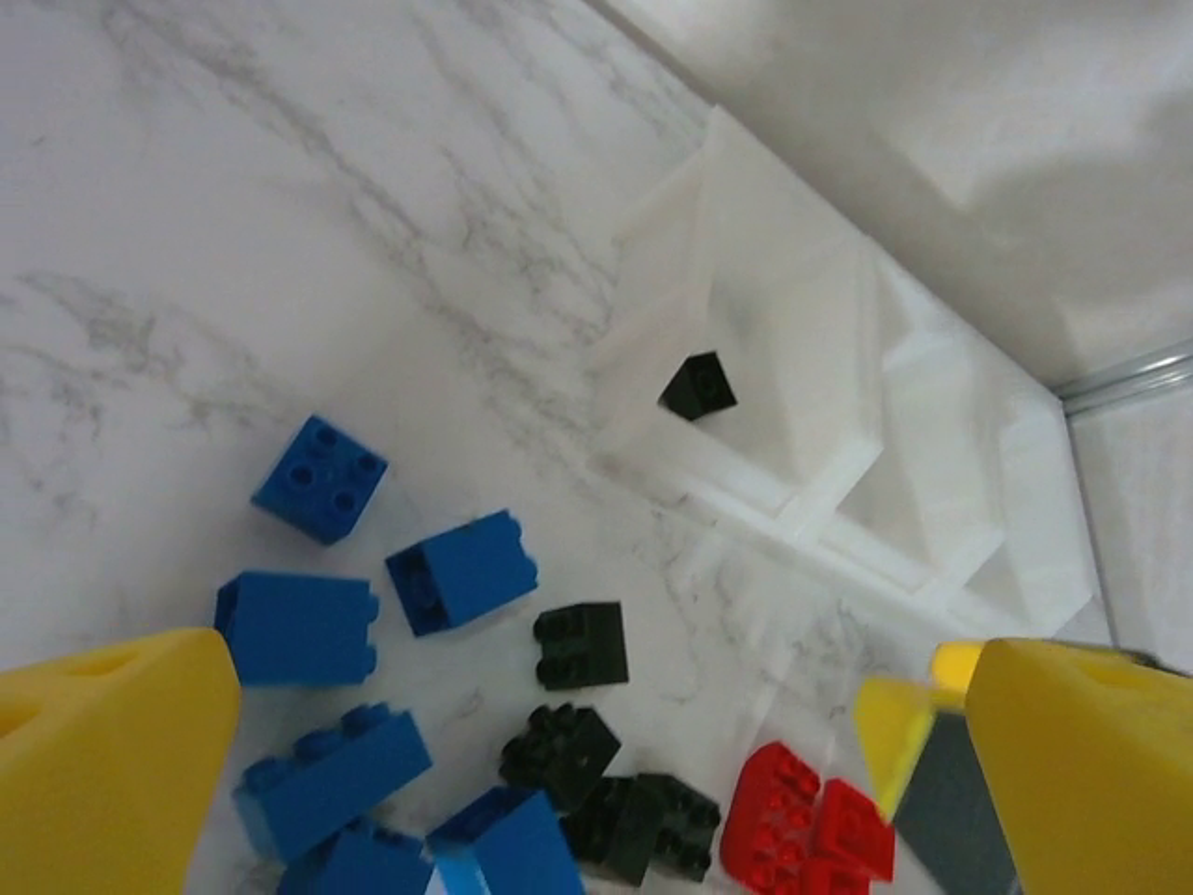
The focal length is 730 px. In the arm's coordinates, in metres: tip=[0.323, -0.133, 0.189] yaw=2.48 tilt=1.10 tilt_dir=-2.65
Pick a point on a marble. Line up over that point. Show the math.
Marble: pixel (280, 213)
Going straight down, the gripper lands at: (239, 725)
Offset right in the picture: about -0.025 m (measured in the arm's xy plane; from this camera angle, the point appears right of the landing spot)
Offset up in the picture: about 0.186 m
Picture right, in the arm's axes = (cos(yaw), sin(yaw)) = (cos(2.48), sin(2.48)) = (-0.789, 0.614)
Picture up, in the arm's axes = (-sin(yaw), cos(yaw)) = (-0.614, -0.789)
Move = offset right * picture right + offset up * picture up = -0.025 * (-0.789, 0.614) + 0.186 * (-0.614, -0.789) = (-0.094, -0.162) m
Goal = tip + move = (0.323, -0.133) + (-0.094, -0.162) = (0.229, -0.295) m
Length of the move = sqrt((-0.094)^2 + (-0.162)^2) = 0.187 m
Lined up to begin with (within 0.02 m)? 0.187 >= 0.02, so no
